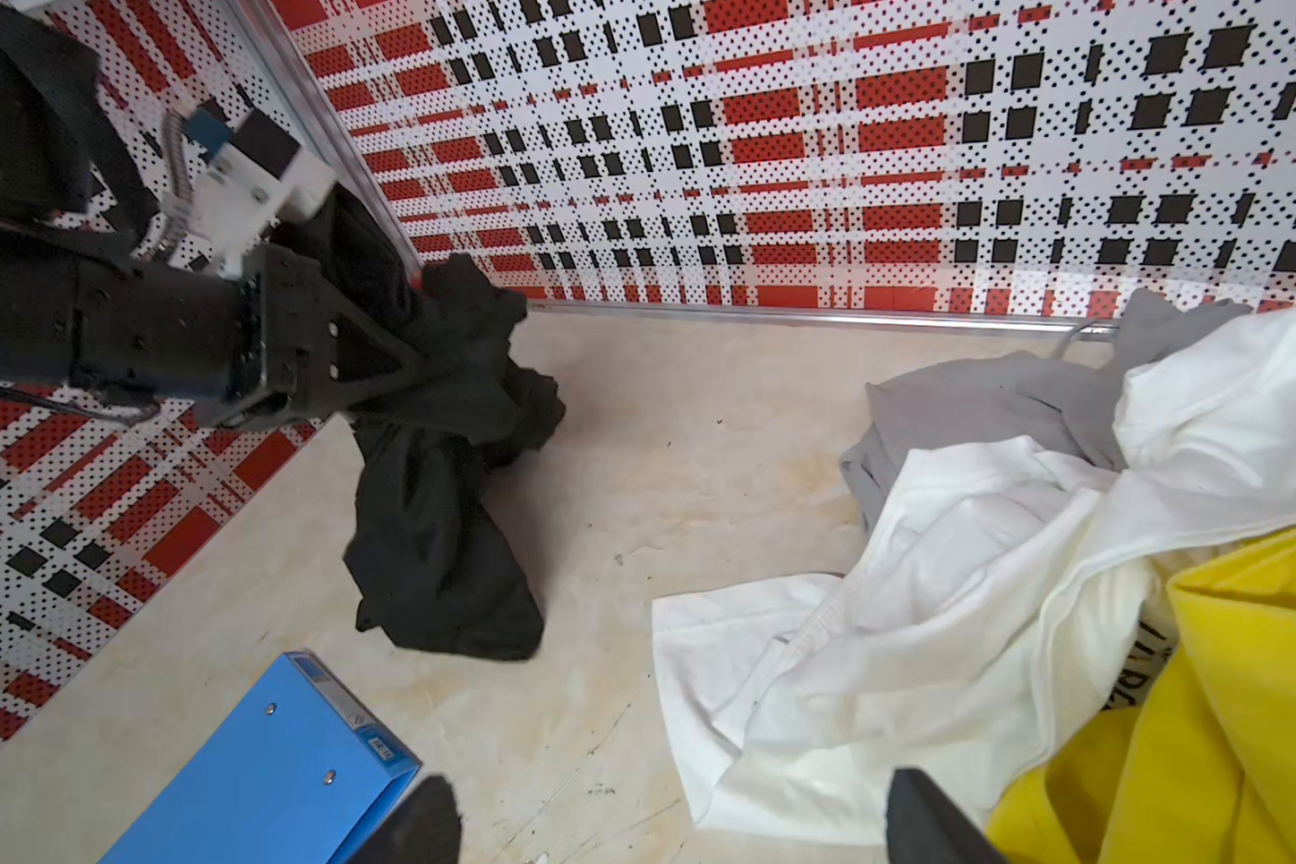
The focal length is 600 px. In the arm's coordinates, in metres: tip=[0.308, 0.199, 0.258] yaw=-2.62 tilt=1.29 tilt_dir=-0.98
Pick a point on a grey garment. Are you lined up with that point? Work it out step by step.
Grey garment: at (964, 401)
Where the gripper would land if lowered vertically: below the image
Offset right in the image ≈ 0.167 m
Offset up in the image ≈ 0.313 m
Image right, in the arm's axes = (cos(yaw), sin(yaw)) = (cos(-2.62), sin(-2.62)) = (-0.867, -0.498)
Image up, in the arm's axes = (-sin(yaw), cos(yaw)) = (0.498, -0.867)
Move = offset right × image right + offset up × image up = 0.167 × (-0.867, -0.498) + 0.313 × (0.498, -0.867) = (0.011, -0.355) m
Goal = tip + move = (0.308, 0.199) + (0.011, -0.355) = (0.319, -0.156) m
Length of the move = √(0.011² + (-0.355)²) = 0.355 m
Lined up (within 0.02 m)? 0.355 ≥ 0.02, so no
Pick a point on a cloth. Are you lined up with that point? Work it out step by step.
Cloth: at (432, 565)
Where the gripper would land if lowered vertically: below the image
Offset right in the image ≈ -0.187 m
Offset up in the image ≈ 0.198 m
Image right, in the arm's axes = (cos(yaw), sin(yaw)) = (cos(-2.62), sin(-2.62)) = (-0.867, -0.498)
Image up, in the arm's axes = (-sin(yaw), cos(yaw)) = (0.498, -0.867)
Move = offset right × image right + offset up × image up = -0.187 × (-0.867, -0.498) + 0.198 × (0.498, -0.867) = (0.261, -0.079) m
Goal = tip + move = (0.308, 0.199) + (0.261, -0.079) = (0.569, 0.120) m
Length of the move = √(0.261² + (-0.079)²) = 0.273 m
Lined up (within 0.02 m)? 0.273 ≥ 0.02, so no
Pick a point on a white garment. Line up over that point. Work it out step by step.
White garment: at (940, 662)
Where the gripper would land if lowered vertically: below the image
Offset right in the image ≈ 0.075 m
Offset up in the image ≈ 0.088 m
Image right, in the arm's axes = (cos(yaw), sin(yaw)) = (cos(-2.62), sin(-2.62)) = (-0.867, -0.498)
Image up, in the arm's axes = (-sin(yaw), cos(yaw)) = (0.498, -0.867)
Move = offset right × image right + offset up × image up = 0.075 × (-0.867, -0.498) + 0.088 × (0.498, -0.867) = (-0.021, -0.114) m
Goal = tip + move = (0.308, 0.199) + (-0.021, -0.114) = (0.287, 0.085) m
Length of the move = √((-0.021)² + (-0.114)²) = 0.116 m
Lined up before the move (within 0.02 m)? 0.116 ≥ 0.02, so no
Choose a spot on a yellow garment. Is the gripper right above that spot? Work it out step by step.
Yellow garment: at (1268, 834)
Where the gripper would land if lowered vertically: below the image
Offset right in the image ≈ 0.153 m
Offset up in the image ≈ 0.026 m
Image right, in the arm's axes = (cos(yaw), sin(yaw)) = (cos(-2.62), sin(-2.62)) = (-0.867, -0.498)
Image up, in the arm's axes = (-sin(yaw), cos(yaw)) = (0.498, -0.867)
Move = offset right × image right + offset up × image up = 0.153 × (-0.867, -0.498) + 0.026 × (0.498, -0.867) = (-0.120, -0.099) m
Goal = tip + move = (0.308, 0.199) + (-0.120, -0.099) = (0.188, 0.100) m
Length of the move = √((-0.120)² + (-0.099)²) = 0.156 m
Lined up (within 0.02 m)? 0.156 ≥ 0.02, so no
